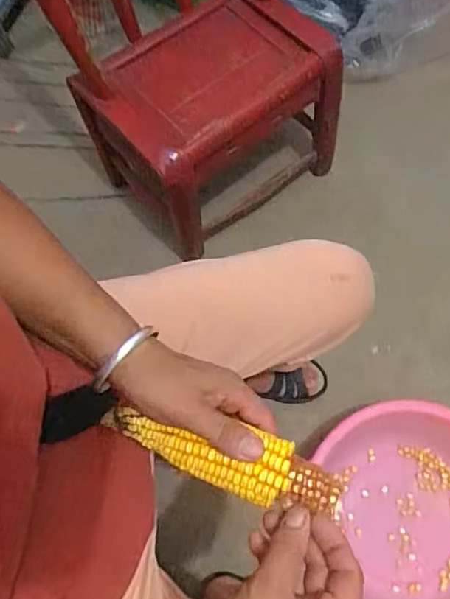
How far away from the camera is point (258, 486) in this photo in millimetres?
371

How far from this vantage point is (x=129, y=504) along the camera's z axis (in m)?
0.462

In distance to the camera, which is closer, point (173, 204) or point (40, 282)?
point (40, 282)

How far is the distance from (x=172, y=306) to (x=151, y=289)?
3.0cm

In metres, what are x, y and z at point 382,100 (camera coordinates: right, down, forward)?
(0.355, -0.445, 1.096)

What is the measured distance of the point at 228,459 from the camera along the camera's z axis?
1.245 ft

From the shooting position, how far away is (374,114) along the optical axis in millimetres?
1091

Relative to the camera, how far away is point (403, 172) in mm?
1109

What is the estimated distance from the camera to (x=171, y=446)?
15.58 inches

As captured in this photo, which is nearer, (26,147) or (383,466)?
(383,466)

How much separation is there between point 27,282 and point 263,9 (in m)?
0.676

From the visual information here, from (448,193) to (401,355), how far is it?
441 millimetres

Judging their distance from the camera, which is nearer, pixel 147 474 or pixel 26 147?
pixel 147 474

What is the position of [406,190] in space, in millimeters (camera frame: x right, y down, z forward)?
(413, -248, 1119)

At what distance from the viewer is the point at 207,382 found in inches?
15.30

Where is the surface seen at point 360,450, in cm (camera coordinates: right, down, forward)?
(22.8, 24.7, 85.7)

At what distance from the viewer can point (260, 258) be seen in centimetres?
54.5

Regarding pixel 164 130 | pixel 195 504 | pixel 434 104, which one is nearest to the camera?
pixel 164 130

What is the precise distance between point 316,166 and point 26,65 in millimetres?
673

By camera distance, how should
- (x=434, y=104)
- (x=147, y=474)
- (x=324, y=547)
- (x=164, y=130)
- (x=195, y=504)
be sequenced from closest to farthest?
1. (x=324, y=547)
2. (x=147, y=474)
3. (x=164, y=130)
4. (x=195, y=504)
5. (x=434, y=104)

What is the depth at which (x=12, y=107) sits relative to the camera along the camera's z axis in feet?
3.868

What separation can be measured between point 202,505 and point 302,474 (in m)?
0.566

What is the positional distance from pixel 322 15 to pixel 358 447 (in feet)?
2.878
